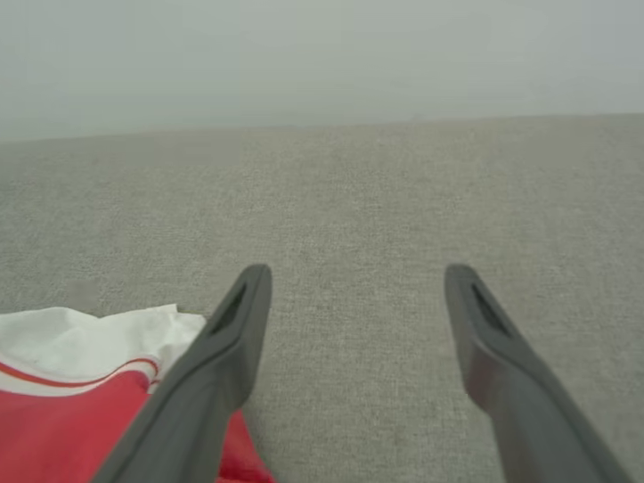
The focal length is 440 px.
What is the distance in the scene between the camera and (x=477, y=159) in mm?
334

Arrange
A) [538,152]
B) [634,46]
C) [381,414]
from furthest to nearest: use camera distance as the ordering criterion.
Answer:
[634,46] → [538,152] → [381,414]

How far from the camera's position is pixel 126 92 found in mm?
611

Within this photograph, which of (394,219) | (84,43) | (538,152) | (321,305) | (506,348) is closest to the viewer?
(506,348)

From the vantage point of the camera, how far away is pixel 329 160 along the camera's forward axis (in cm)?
35.7

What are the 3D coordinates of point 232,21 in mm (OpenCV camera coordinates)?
(-107, -262, 528)

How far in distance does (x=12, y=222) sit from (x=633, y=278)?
1.421ft

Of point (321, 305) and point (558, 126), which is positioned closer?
point (321, 305)

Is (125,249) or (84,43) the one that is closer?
(125,249)

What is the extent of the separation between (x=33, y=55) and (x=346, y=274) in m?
0.582

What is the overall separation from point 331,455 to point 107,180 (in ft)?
0.987

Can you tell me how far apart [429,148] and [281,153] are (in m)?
0.125

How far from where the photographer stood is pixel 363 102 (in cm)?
57.1

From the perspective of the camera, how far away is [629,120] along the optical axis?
1.223 feet

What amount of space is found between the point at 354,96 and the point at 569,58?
264 mm

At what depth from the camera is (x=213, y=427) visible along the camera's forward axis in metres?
0.074

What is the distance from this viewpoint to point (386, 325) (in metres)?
0.229

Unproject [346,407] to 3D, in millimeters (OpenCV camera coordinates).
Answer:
(12, 78, 201)

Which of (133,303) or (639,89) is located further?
(639,89)

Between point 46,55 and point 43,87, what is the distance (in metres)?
0.053

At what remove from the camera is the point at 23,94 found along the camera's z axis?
63.7 centimetres

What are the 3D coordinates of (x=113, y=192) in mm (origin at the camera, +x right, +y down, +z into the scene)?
(-167, -39, 358)

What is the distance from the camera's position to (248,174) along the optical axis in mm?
355
